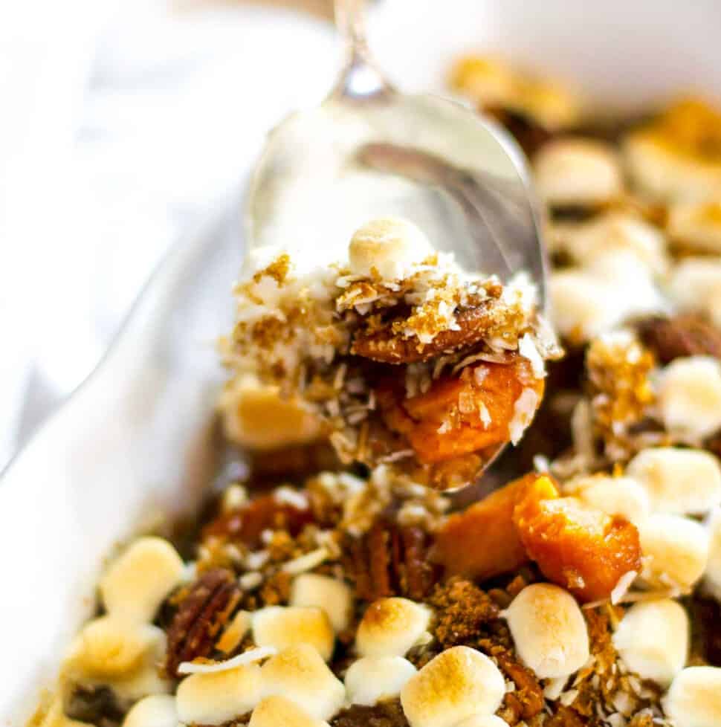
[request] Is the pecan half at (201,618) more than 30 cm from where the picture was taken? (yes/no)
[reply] No.
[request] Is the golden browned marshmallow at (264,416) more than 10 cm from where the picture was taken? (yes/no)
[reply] Yes.
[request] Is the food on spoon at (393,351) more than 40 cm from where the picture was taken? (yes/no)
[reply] No.
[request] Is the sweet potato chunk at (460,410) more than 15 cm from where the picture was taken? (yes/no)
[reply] Yes.
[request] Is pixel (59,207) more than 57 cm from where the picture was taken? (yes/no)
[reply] No.
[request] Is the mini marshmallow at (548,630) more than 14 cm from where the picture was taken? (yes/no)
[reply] Yes.
